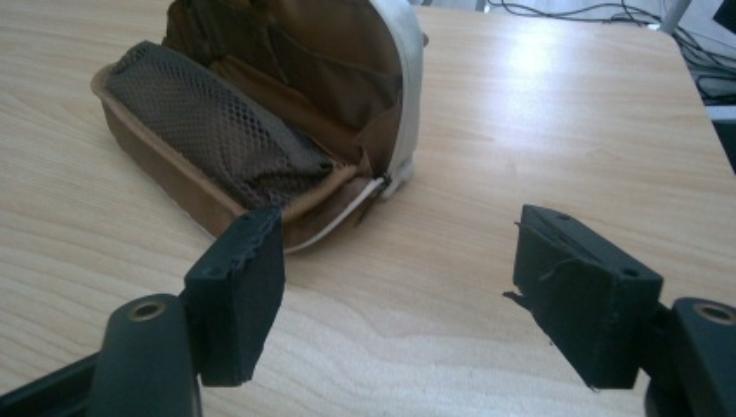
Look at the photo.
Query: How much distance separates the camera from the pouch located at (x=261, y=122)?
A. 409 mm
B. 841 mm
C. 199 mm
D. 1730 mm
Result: C.
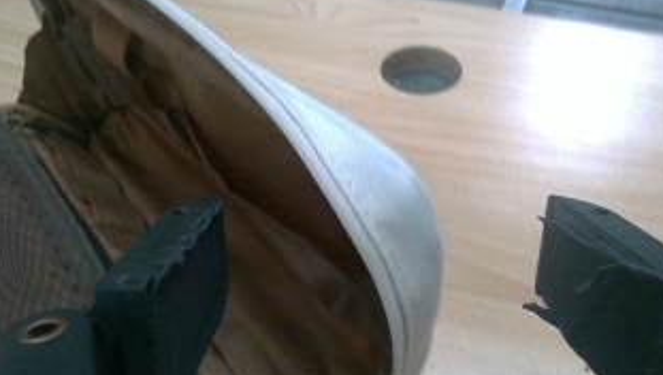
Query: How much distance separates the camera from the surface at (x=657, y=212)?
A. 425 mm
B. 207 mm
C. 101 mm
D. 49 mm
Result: B.
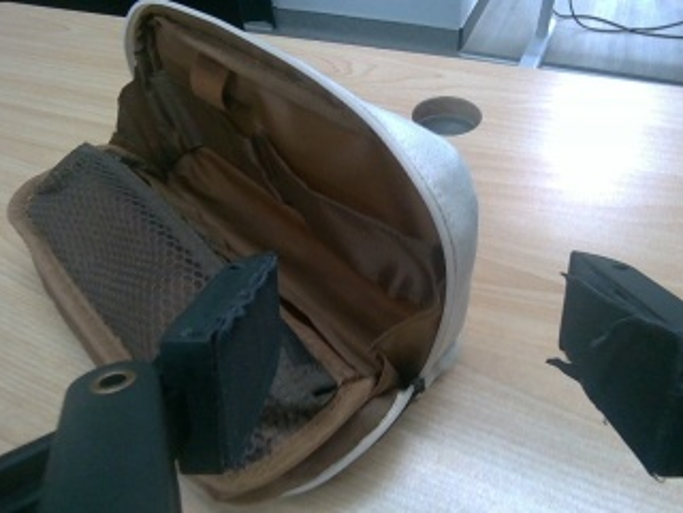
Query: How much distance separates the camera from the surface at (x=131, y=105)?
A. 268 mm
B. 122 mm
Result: A.
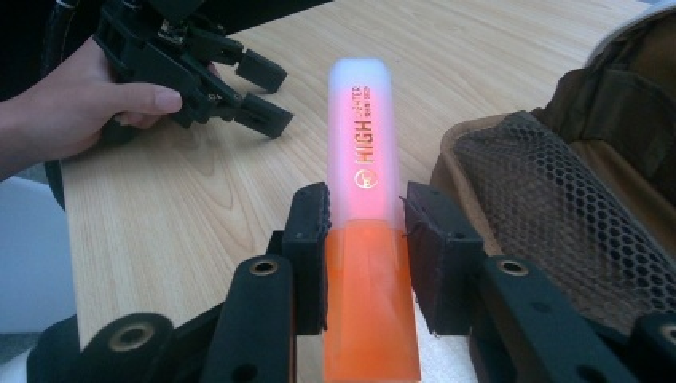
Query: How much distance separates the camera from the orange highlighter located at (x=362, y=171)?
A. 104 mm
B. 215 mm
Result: A.
